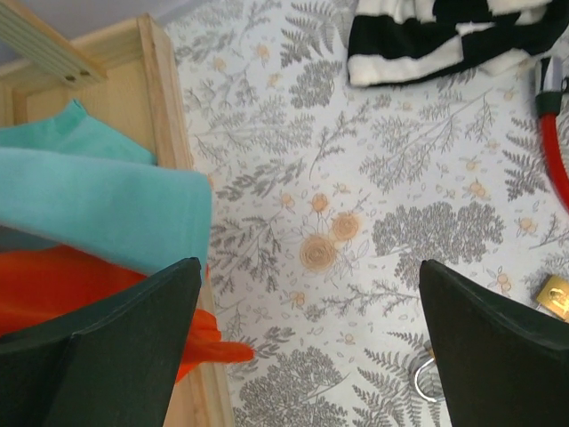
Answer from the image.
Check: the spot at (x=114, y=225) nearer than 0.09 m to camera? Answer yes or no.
no
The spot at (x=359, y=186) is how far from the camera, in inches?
about 16.2 in
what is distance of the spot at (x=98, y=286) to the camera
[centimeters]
about 15.7 cm
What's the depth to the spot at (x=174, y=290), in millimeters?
about 127 mm
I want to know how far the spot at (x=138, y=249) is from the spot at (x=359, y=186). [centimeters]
about 30.0 cm
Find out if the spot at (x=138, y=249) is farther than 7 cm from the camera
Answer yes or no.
yes
